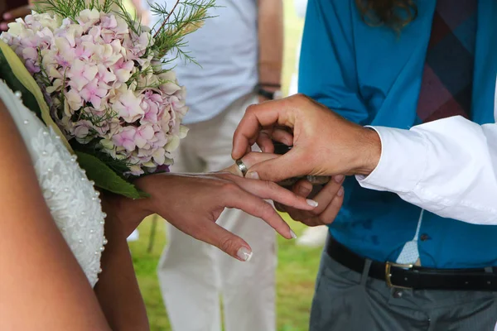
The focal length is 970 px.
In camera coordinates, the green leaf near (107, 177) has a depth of 92.6 centimetres.
